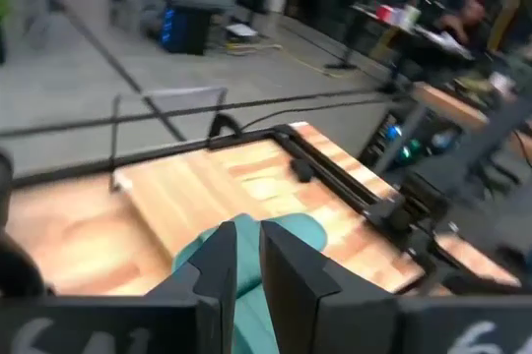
How much approach distance remains between the fingertips and the teal slides at x=306, y=229?

Roughly 34.7 cm ahead of the tips.

How far do I shift left or right to line up with the teal slides at x=306, y=229?

Best guess: 12.3 cm to the right.

